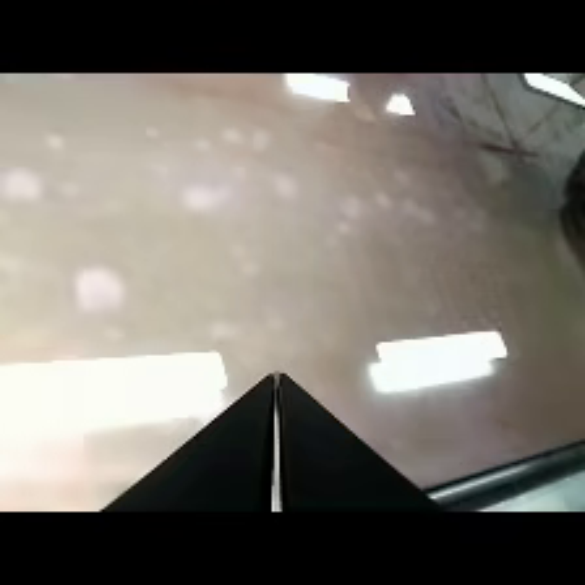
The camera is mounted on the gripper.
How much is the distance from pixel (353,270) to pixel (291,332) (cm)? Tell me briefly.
It's about 10.0 centimetres.
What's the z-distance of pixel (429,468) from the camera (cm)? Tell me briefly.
It's 51.6 centimetres away.
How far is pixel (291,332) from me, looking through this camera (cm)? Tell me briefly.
Approximately 47.8 centimetres.
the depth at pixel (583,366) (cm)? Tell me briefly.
Roughly 69.1 centimetres.
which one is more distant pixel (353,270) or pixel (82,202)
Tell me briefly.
It would be pixel (353,270).
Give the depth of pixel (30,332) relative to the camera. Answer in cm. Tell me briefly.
It's roughly 36.5 centimetres from the lens.
